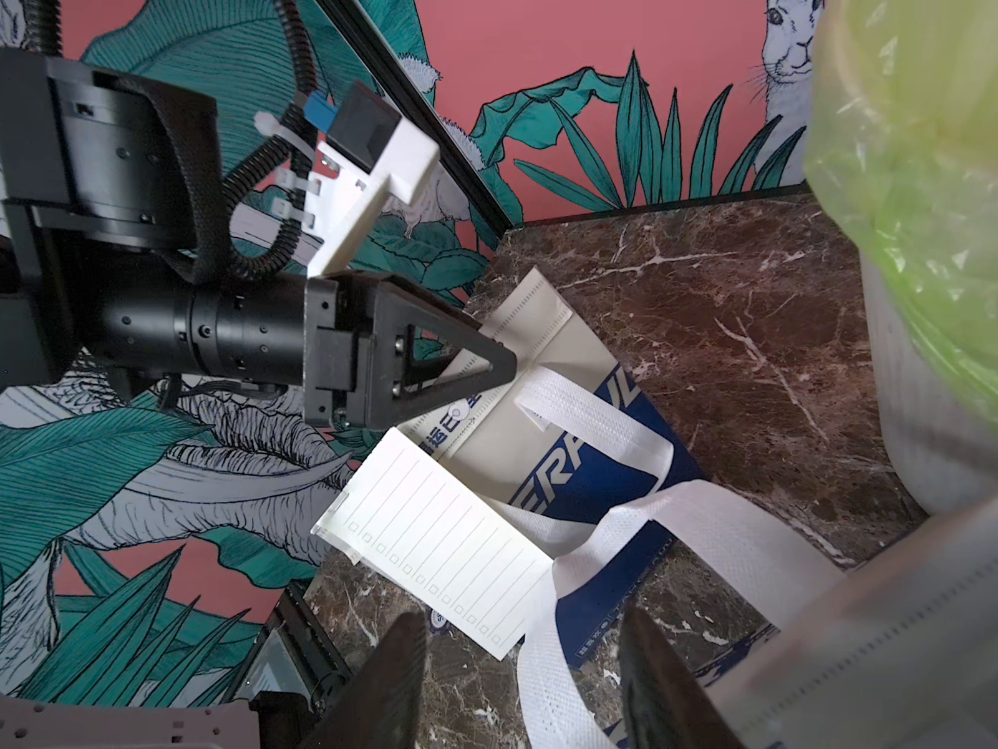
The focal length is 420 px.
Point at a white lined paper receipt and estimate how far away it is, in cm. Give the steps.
Location: (435, 552)
Edges: (409, 592), (481, 499)
Size in pixels = √((481 - 409)² + (592 - 499)²) = 118 px
Real size ≈ 6.9 cm
Depth = focal length × real size / size in pixels = 420 × 6.9 / 118 = 24.6 cm
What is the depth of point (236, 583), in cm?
62.7
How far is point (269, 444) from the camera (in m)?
0.628
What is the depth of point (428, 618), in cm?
50.0
